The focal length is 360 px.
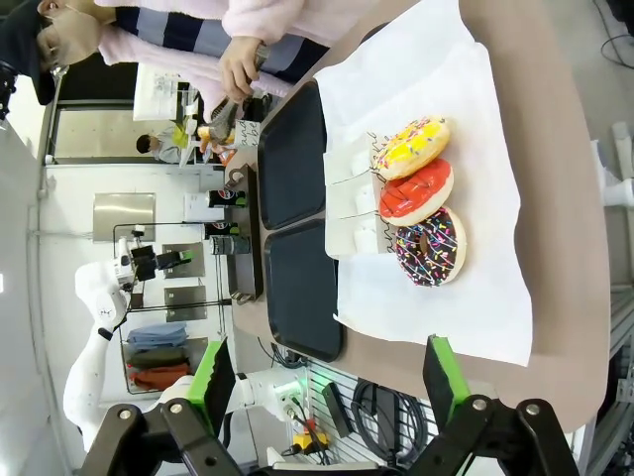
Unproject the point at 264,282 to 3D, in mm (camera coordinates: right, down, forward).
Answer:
(-114, 80, 872)

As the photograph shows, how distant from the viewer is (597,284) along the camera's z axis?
24.7cm

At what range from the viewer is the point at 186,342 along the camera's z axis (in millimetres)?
3540

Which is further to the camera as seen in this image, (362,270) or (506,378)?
(362,270)

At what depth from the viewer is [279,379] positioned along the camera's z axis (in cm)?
99.7

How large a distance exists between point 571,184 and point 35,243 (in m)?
4.185

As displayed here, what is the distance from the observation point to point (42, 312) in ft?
10.212

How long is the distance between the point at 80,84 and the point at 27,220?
5.184 ft

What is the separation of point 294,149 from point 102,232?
137.41 inches

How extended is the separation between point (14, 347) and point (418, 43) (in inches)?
147.98

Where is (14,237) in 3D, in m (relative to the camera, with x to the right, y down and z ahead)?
(-2.844, -0.114, 2.622)

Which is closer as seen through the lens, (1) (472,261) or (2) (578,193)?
(2) (578,193)

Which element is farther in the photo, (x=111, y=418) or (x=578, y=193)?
(x=578, y=193)

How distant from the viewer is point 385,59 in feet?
1.433

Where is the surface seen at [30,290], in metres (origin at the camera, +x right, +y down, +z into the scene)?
(-2.865, 0.413, 2.876)

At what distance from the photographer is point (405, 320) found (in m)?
0.444

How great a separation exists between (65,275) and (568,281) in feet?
13.579

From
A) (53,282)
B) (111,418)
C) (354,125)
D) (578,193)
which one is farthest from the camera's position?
(53,282)

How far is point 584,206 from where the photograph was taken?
0.256m

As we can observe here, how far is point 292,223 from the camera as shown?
2.427 feet

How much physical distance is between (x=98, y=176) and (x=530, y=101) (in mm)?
4070

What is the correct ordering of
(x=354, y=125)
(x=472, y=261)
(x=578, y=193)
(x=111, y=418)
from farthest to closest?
(x=354, y=125) > (x=472, y=261) > (x=578, y=193) > (x=111, y=418)

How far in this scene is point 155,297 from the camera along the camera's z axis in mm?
3505
